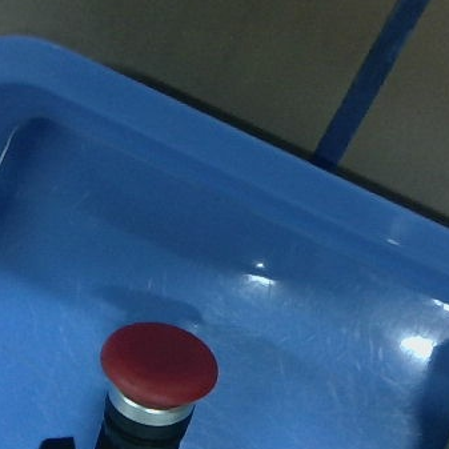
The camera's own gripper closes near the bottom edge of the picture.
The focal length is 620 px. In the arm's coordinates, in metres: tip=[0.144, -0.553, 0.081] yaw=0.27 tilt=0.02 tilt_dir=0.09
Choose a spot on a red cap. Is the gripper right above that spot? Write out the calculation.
Red cap: pixel (157, 364)
Where the gripper would land: (243, 353)
Gap right in the picture ≈ -0.029 m
Gap up in the picture ≈ 0.012 m
Picture right, in the arm's axes = (cos(yaw), sin(yaw)) = (cos(0.27), sin(0.27)) = (0.964, 0.267)
Picture up, in the arm's axes = (-sin(yaw), cos(yaw)) = (-0.267, 0.964)
Move = gap right × picture right + gap up × picture up = -0.029 × (0.964, 0.267) + 0.012 × (-0.267, 0.964) = (-0.031, 0.004) m
New position = tip + move = (0.144, -0.553) + (-0.031, 0.004) = (0.113, -0.549) m
Length of the move = √((-0.031)² + 0.004²) = 0.031 m
Lined up (within 0.02 m)? 0.031 ≥ 0.02, so no
